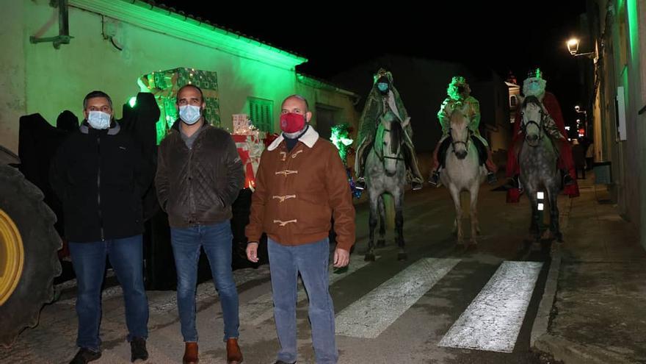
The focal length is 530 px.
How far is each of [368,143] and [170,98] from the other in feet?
11.4

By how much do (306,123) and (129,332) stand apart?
2471mm

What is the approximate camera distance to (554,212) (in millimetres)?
9398

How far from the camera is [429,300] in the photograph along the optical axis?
6203 millimetres

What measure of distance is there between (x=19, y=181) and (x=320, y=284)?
279 centimetres

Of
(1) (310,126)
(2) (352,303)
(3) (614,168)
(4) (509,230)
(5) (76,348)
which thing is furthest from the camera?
(3) (614,168)

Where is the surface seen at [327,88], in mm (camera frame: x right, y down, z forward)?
(171, -3345, 18891)

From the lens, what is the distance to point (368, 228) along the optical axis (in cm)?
1266

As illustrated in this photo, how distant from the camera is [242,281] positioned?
24.9ft

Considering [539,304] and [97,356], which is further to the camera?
[539,304]

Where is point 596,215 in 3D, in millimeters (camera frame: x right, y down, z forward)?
(6475, 800, 12469)

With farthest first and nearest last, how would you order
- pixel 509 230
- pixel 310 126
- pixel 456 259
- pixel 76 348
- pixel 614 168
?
pixel 614 168 → pixel 509 230 → pixel 456 259 → pixel 76 348 → pixel 310 126

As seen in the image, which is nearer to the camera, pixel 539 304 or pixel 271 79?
pixel 539 304

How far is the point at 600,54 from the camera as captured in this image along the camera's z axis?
15219 mm

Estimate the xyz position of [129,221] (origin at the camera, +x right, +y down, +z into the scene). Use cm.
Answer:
(-160, 33, 435)

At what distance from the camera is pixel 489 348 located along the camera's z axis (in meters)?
4.55

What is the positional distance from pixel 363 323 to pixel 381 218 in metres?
5.27

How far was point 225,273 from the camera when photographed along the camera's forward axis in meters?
4.29

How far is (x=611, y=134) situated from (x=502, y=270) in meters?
8.36

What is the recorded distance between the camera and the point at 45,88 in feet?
27.7

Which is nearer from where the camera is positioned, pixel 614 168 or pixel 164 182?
pixel 164 182

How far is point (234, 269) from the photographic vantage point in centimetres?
810

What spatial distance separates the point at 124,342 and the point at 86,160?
6.08ft
